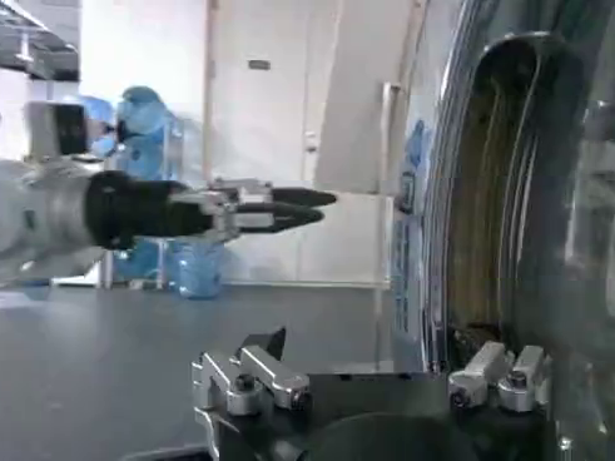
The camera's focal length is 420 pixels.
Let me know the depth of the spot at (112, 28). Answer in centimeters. roughly 316.2 centimeters
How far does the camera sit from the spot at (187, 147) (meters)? roughly 3.290 meters
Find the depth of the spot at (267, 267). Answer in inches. roughly 134.8 inches
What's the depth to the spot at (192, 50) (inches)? roughly 127.8 inches
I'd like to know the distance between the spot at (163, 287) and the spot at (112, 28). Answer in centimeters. roughly 193.0 centimeters
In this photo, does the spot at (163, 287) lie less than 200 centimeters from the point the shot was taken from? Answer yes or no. no
